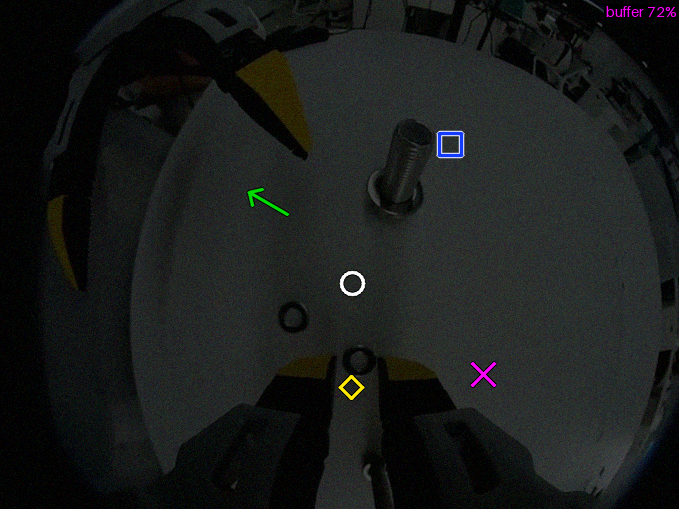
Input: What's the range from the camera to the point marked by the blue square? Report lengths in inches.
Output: 6.4 in
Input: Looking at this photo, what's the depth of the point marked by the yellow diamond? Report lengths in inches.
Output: 4.7 in
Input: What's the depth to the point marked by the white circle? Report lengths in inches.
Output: 5.3 in
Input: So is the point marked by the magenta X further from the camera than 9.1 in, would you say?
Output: no
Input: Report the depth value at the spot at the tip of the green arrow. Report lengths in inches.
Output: 6.0 in
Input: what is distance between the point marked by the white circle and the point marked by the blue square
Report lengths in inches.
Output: 5.8 in
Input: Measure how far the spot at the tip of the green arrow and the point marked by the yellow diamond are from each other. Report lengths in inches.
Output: 6.0 in
